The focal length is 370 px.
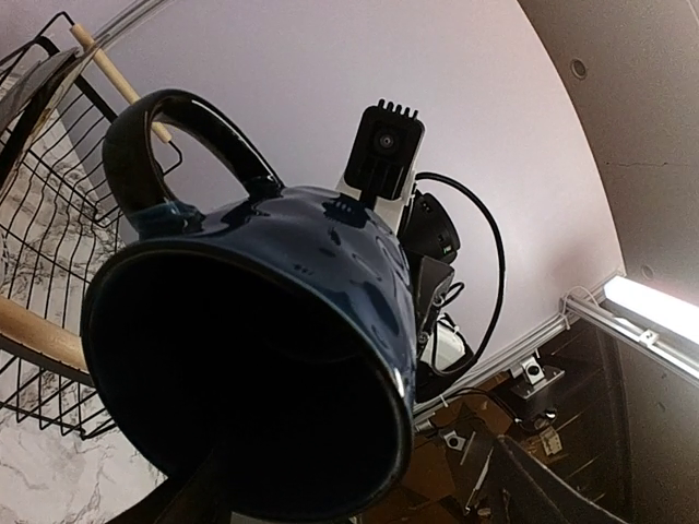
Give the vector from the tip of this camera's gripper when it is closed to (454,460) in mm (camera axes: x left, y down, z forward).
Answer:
(-269, 470, 803)

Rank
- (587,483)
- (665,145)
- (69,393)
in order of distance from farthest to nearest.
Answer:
1. (587,483)
2. (665,145)
3. (69,393)

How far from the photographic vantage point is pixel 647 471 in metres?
2.708

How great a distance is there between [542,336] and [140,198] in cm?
85.1

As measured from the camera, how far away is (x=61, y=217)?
1.449ft

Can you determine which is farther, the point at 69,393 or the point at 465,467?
the point at 465,467

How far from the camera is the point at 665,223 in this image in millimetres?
1599

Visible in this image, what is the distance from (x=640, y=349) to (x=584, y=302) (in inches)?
8.80

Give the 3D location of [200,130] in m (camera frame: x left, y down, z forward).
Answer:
(0.041, -0.037, 0.087)

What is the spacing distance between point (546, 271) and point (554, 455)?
2938 mm

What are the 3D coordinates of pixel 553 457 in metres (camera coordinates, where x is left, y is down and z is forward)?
(-1.796, 1.722, 2.738)

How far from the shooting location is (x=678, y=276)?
164.5 cm

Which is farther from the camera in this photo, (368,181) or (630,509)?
(630,509)

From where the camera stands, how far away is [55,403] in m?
0.290

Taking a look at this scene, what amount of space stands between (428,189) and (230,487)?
0.650m

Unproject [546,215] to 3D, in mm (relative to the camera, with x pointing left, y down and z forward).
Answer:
(-406, -115, 711)

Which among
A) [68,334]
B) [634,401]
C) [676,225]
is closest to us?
[68,334]

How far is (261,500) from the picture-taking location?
88mm

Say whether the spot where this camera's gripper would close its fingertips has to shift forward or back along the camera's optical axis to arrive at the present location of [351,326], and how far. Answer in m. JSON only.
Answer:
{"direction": "back", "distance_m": 0.029}

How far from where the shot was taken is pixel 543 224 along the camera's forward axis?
71.5 cm

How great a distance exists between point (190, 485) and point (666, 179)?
2.274 m

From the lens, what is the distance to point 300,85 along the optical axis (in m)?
0.611

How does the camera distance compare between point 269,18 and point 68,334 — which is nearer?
point 68,334

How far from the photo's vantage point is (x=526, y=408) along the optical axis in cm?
67.2

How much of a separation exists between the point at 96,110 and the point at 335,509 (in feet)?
2.589

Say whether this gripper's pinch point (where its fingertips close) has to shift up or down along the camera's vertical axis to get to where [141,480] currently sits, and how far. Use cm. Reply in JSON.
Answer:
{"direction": "down", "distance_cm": 20.5}

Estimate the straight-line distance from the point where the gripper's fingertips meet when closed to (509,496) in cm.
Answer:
4.2
